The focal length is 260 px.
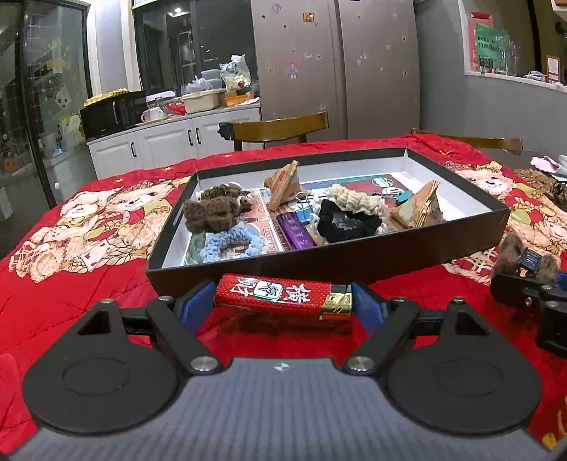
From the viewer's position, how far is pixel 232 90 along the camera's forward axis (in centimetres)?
173.3

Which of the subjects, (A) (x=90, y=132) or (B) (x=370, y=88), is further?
(A) (x=90, y=132)

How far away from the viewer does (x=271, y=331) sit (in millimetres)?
167

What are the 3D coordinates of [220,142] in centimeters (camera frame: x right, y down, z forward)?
(-42.6, -54.2, 170.6)

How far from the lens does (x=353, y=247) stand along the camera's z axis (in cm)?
17.6

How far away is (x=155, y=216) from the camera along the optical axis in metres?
0.33

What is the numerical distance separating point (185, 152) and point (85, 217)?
4.829 feet

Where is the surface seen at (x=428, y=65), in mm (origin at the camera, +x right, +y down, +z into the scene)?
(852, -920, 1184)

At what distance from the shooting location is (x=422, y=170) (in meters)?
0.34

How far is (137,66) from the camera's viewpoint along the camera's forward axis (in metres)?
1.74

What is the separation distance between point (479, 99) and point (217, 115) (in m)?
1.55

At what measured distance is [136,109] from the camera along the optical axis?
167.0 centimetres

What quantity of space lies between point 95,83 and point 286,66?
1.77 meters

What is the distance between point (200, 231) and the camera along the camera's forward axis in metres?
0.24

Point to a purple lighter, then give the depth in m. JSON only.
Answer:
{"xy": [296, 234], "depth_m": 0.233}

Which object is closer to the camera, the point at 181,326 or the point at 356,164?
the point at 181,326

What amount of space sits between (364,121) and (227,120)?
34.41 inches

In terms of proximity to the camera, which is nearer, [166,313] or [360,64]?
[166,313]

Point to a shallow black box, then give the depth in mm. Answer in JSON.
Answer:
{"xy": [319, 264], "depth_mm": 179}

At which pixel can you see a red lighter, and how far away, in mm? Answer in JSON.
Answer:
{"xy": [284, 296], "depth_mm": 145}
